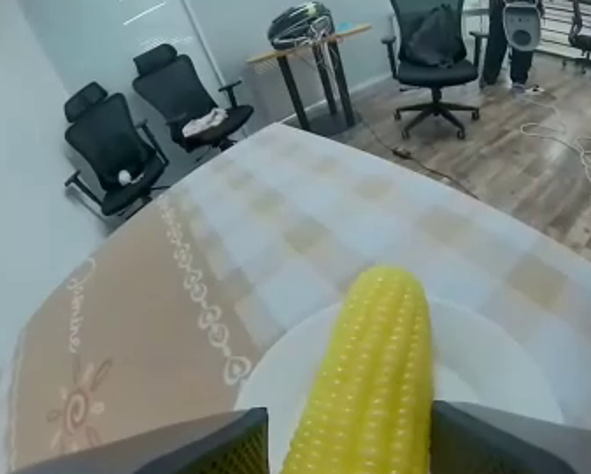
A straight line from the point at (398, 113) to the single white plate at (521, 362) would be 2216 millimeters long.
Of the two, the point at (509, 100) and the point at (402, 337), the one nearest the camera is the point at (402, 337).
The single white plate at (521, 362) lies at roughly 81 millimeters from the camera.
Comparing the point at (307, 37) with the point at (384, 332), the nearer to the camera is the point at (384, 332).
